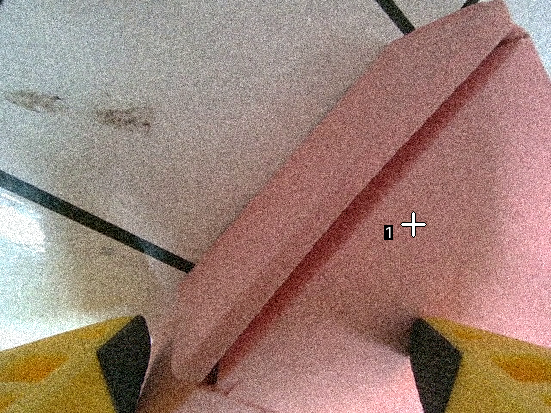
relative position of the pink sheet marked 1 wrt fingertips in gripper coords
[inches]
1.2 inches right, 1.4 inches up, 0.0 inches back
